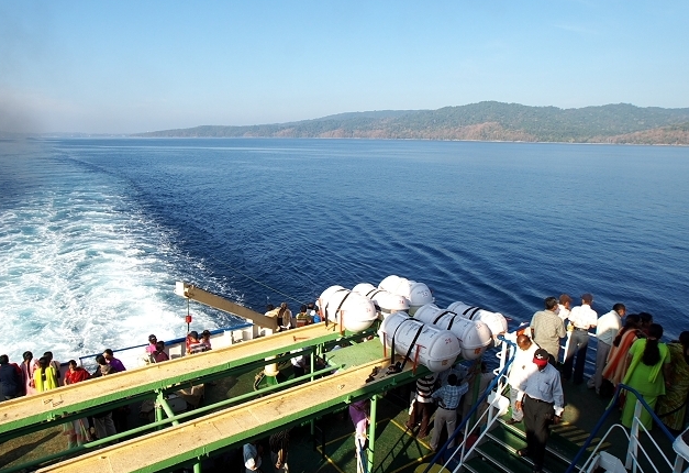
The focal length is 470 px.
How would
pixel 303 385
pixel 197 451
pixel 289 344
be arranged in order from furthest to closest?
pixel 289 344, pixel 303 385, pixel 197 451

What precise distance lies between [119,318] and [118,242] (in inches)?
455

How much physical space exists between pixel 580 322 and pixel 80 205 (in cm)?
4054

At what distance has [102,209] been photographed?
38188 millimetres

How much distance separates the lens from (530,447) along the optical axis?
7348 mm

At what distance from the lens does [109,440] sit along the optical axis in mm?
6169

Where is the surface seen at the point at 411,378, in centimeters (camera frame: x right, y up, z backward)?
(114, -247, -824)

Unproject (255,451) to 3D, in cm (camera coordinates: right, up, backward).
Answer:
(-141, -337, -734)

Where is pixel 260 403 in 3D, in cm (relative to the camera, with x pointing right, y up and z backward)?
(-128, -251, -704)

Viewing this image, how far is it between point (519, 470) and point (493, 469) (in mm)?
367

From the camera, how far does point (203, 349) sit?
36.3 feet

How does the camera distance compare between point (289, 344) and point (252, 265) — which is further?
point (252, 265)

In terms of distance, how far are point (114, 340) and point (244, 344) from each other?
10.4 metres

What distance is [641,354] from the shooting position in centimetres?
762

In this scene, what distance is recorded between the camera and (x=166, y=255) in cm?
2757

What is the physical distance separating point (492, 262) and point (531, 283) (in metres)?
4.09

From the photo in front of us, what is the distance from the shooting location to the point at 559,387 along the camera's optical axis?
677 cm

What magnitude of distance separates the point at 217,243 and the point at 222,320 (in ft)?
47.3

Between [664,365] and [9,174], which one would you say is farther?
[9,174]

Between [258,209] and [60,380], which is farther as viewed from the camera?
[258,209]

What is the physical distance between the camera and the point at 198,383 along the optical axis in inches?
321

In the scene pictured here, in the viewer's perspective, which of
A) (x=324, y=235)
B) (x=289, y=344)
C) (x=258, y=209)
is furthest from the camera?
(x=258, y=209)

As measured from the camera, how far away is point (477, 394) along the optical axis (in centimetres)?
965
